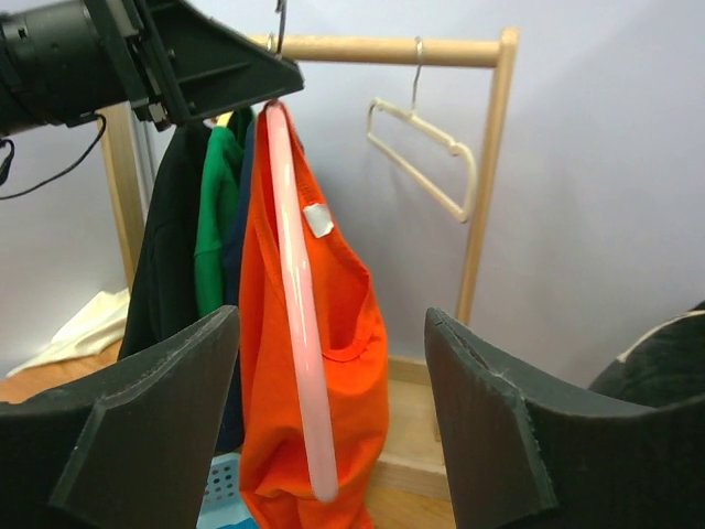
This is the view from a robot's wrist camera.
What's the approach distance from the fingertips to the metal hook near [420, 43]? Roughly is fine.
16 inches

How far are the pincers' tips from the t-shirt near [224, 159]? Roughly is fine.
14 inches

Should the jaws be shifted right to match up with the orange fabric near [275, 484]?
no

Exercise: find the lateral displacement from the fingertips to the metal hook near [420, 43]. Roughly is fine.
right 3 inches

